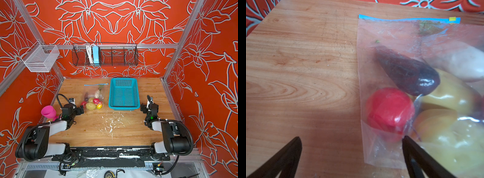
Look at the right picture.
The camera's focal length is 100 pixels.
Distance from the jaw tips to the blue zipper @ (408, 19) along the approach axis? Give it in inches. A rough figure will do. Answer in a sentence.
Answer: Moving straight along its axis, the tool tip reaches the level of the blue zipper @ (408, 19) after 11 in.
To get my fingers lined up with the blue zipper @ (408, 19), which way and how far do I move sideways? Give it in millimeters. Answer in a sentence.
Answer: To line the gripper up with the blue zipper @ (408, 19), it needs to move 176 mm to the right.
